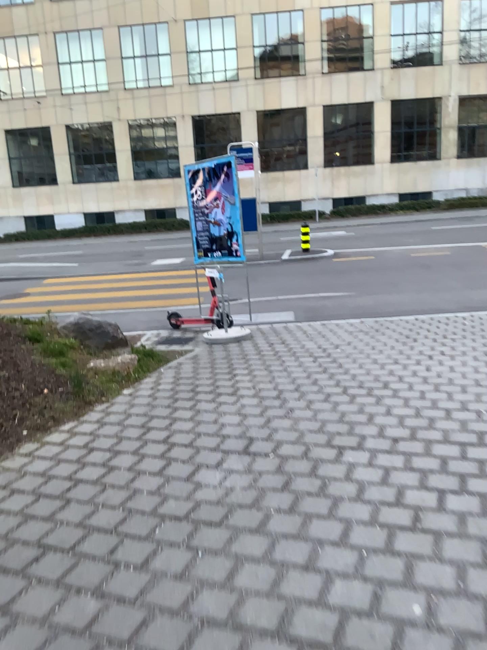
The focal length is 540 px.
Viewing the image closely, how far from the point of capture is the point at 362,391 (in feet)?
14.5

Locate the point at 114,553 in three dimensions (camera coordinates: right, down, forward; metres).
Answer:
(-0.59, 1.08, 2.47)

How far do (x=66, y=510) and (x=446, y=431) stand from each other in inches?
93.3

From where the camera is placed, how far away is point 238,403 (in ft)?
14.3

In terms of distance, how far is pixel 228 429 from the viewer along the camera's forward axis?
3.86 metres

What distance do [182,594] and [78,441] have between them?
1840mm

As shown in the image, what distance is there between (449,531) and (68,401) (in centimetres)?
310

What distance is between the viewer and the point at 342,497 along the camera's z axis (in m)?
2.81

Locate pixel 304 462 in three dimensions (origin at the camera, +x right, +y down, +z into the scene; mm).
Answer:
(373, 868, 3256)

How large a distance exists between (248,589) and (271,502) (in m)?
0.66

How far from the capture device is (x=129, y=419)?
416 cm

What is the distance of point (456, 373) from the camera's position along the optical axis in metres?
4.67

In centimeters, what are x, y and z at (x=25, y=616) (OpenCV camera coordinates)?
(-84, 116, 210)

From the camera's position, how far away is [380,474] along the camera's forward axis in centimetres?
302

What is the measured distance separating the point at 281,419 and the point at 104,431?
4.25 ft

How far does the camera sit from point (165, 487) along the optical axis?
3062mm

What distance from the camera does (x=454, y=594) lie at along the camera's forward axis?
81.3 inches

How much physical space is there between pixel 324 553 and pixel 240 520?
19.0 inches
